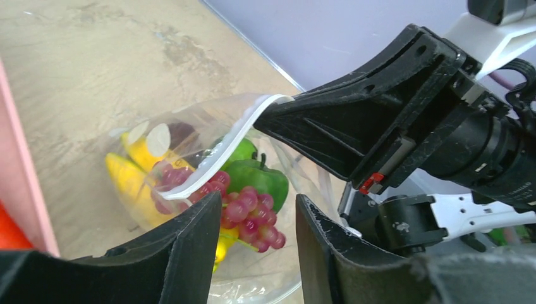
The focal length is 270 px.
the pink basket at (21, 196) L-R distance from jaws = 255 mm to the left
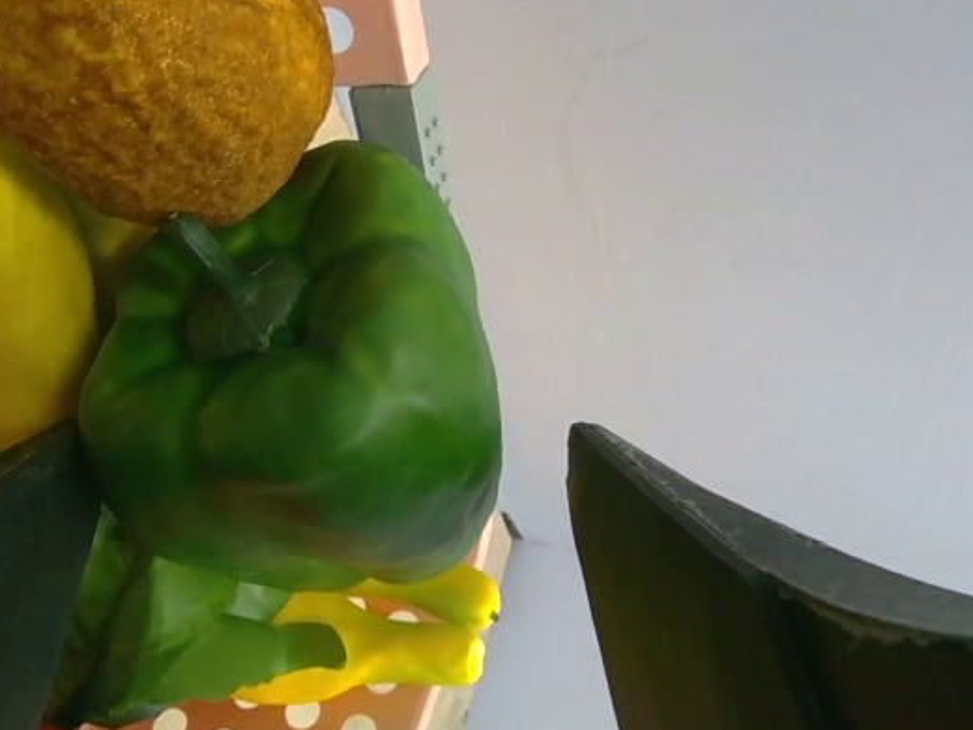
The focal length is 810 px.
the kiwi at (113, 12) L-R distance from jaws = 24 mm to the left
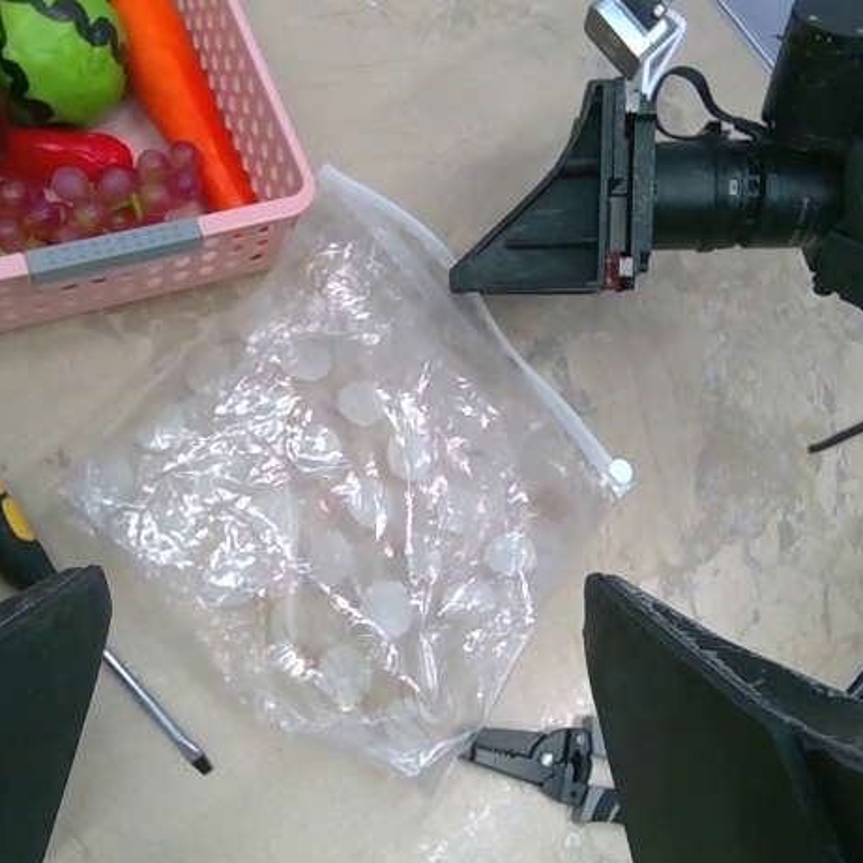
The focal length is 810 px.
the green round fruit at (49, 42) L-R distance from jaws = 160 mm to the left
